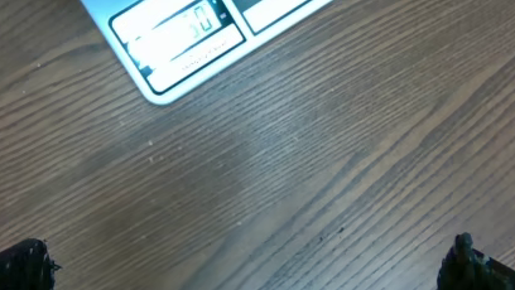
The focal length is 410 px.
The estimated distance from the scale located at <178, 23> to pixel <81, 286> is 18 centimeters.
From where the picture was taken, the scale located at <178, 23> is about 25 centimeters away.
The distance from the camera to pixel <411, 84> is 29 centimeters.
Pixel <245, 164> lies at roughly 28 centimeters from the camera.
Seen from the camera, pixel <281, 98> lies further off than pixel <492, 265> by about 20 centimeters.
